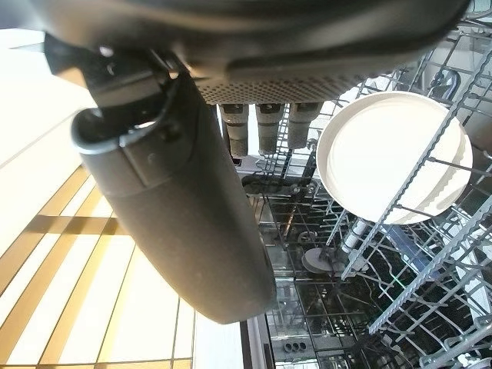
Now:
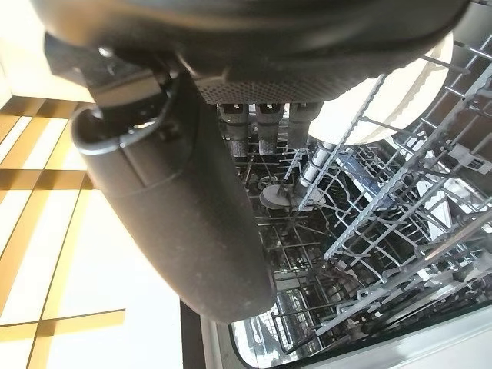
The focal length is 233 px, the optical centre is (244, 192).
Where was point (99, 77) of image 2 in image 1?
on the gripper
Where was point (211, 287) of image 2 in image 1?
on the gripper
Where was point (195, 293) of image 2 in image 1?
on the gripper
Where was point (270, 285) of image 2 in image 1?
on the gripper
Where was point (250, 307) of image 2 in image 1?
on the gripper
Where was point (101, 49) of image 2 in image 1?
on the gripper
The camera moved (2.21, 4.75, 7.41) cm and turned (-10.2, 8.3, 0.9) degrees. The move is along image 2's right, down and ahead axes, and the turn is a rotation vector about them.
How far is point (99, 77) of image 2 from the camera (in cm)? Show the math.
Same point in image 1: it moves with the camera, so can't triangulate
Estimated depth ≈ 4.2 cm
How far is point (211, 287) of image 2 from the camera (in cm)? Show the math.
Same point in image 1: it moves with the camera, so can't triangulate
Estimated depth ≈ 6.3 cm
